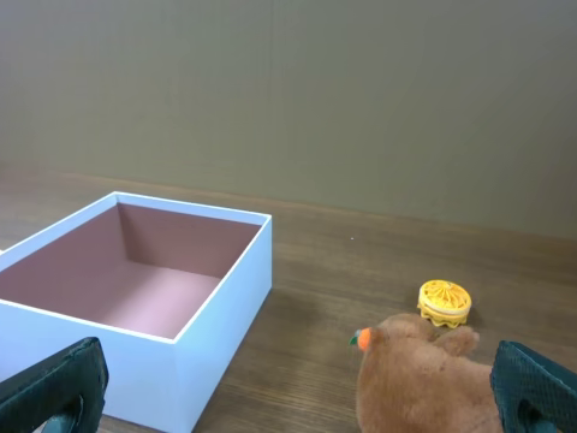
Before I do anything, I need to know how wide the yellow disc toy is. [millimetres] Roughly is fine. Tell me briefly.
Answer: 49 mm or so.
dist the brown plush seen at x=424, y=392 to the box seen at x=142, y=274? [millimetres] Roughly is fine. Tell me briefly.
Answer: Close to 342 mm.
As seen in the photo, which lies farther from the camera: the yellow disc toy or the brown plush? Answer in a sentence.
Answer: My answer is the yellow disc toy.
